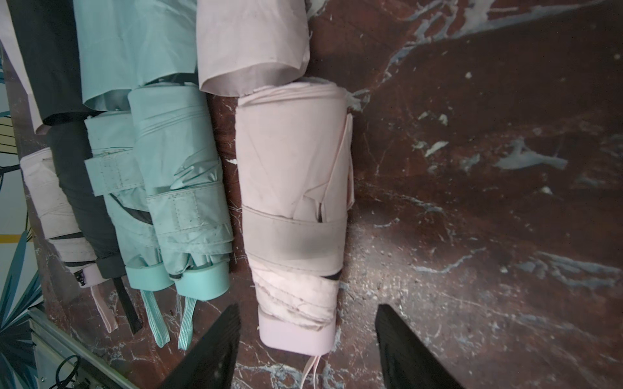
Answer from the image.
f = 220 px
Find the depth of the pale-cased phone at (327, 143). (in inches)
can't see any pale-cased phone
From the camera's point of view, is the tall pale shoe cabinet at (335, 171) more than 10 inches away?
not in this picture
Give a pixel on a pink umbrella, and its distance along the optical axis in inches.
(293, 185), 4.6 inches
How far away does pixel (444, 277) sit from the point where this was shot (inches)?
around 5.0 inches
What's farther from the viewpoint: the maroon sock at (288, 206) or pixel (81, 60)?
not in frame
